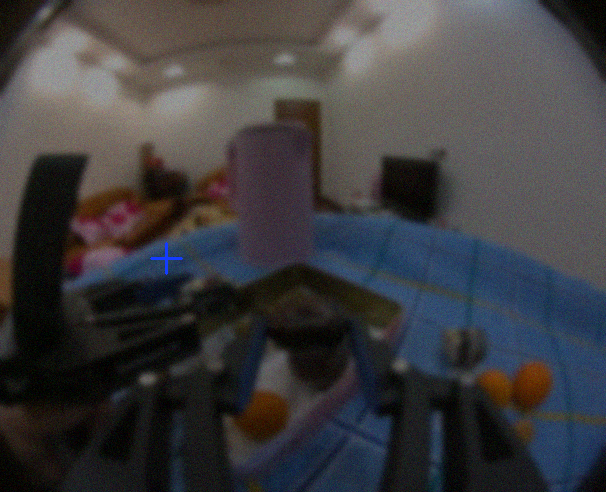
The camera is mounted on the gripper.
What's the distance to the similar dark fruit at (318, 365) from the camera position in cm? about 15.7 cm
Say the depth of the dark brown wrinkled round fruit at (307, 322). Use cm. about 10.5 cm
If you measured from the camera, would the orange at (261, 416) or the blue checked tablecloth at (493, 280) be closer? the orange
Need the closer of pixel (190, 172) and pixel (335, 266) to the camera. pixel (335, 266)
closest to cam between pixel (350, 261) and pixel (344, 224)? pixel (350, 261)
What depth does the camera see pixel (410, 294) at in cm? about 29.6 cm
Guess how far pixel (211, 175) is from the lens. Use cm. about 349.4 cm
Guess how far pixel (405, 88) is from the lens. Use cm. about 163.7 cm
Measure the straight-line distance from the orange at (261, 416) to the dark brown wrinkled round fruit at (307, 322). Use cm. about 7.7 cm
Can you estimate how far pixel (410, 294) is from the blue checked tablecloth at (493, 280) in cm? about 14.7 cm
